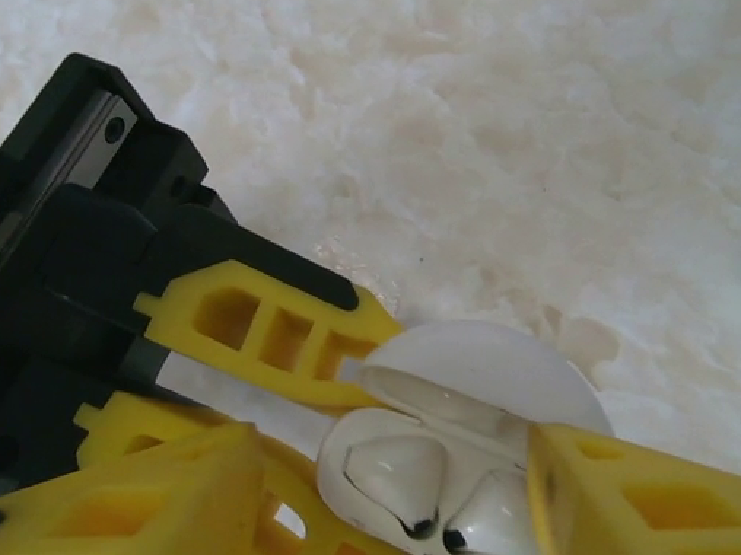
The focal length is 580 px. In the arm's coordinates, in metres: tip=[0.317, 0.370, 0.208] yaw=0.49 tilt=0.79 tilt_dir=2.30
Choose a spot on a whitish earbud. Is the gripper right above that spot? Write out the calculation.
Whitish earbud: at (397, 469)
Where the gripper would land: (405, 449)
Error right in the image ≈ -0.001 m
Error up in the image ≈ -0.004 m
Image right, in the arm's axes = (cos(yaw), sin(yaw)) = (cos(0.49), sin(0.49)) = (0.882, 0.471)
Image up, in the arm's axes = (-sin(yaw), cos(yaw)) = (-0.471, 0.882)
Move = error right * image right + error up * image up = -0.001 * (0.882, 0.471) + (-0.004) * (-0.471, 0.882) = (0.001, -0.004) m
Goal = tip + move = (0.317, 0.370) + (0.001, -0.004) = (0.318, 0.366) m
Length of the move = sqrt(0.001^2 + (-0.004)^2) = 0.004 m
Lined up (within 0.02 m)? 0.004 < 0.02, so yes
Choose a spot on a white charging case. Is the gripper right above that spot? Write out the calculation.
White charging case: at (468, 385)
Where the gripper would land: (405, 449)
Error right in the image ≈ 0.012 m
Error up in the image ≈ 0.010 m
Image right, in the arm's axes = (cos(yaw), sin(yaw)) = (cos(0.49), sin(0.49)) = (0.882, 0.471)
Image up, in the arm's axes = (-sin(yaw), cos(yaw)) = (-0.471, 0.882)
Move = error right * image right + error up * image up = 0.012 * (0.882, 0.471) + 0.010 * (-0.471, 0.882) = (0.006, 0.014) m
Goal = tip + move = (0.317, 0.370) + (0.006, 0.014) = (0.323, 0.384) m
Length of the move = sqrt(0.006^2 + 0.014^2) = 0.015 m
Lined up (within 0.02 m)? 0.015 < 0.02, so yes
